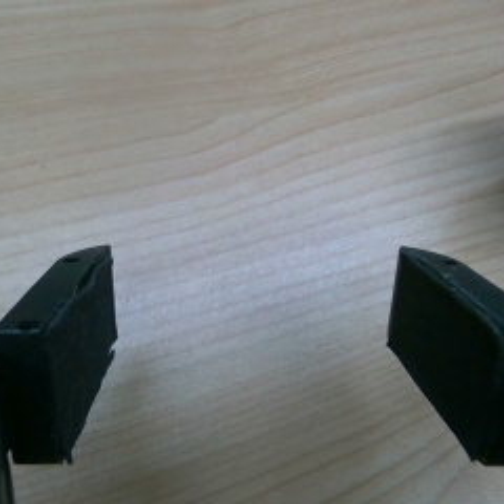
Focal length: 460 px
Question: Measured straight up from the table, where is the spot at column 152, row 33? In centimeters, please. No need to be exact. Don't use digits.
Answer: Zero centimetres

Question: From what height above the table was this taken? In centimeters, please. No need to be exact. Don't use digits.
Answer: Twelve centimetres

